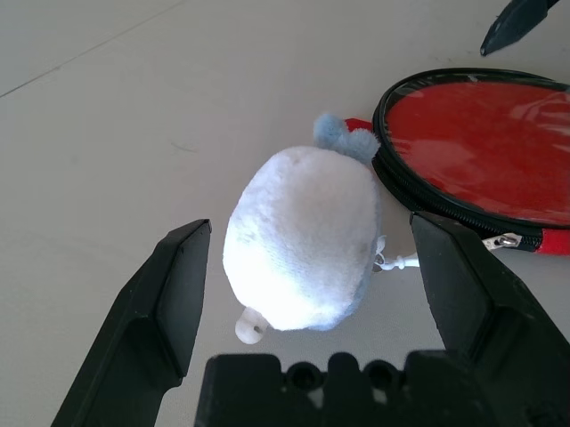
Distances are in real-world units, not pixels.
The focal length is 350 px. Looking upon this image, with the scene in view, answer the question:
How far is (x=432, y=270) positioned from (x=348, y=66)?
31.3 cm

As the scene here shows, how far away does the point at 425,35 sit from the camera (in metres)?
0.411

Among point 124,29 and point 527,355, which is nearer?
point 527,355

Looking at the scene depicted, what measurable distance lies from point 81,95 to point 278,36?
22.5cm

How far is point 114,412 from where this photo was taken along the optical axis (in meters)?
0.067

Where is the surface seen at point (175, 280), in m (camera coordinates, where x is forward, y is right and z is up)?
(0.090, -0.028, -0.016)

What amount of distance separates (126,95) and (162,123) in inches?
2.45

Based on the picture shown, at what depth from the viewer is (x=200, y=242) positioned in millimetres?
113

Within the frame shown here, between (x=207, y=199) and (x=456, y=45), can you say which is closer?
(x=207, y=199)

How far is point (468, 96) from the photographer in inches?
11.07

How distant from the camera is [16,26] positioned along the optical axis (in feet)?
1.407

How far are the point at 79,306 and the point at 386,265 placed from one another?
17.2 cm

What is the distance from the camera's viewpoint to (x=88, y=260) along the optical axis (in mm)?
211

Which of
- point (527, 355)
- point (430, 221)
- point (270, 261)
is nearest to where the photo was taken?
point (527, 355)

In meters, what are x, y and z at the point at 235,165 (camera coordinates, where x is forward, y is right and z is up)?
(0.266, -0.038, 0.038)

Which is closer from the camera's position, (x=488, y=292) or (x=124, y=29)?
(x=488, y=292)

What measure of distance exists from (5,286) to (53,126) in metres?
0.157

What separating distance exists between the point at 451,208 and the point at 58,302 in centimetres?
23.3

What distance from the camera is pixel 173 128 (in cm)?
29.7

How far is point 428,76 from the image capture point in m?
0.298

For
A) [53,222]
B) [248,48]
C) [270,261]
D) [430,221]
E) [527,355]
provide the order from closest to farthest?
[527,355] < [430,221] < [270,261] < [53,222] < [248,48]

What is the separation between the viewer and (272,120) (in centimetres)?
30.4

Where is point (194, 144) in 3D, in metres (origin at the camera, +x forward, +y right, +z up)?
(0.283, -0.073, 0.058)
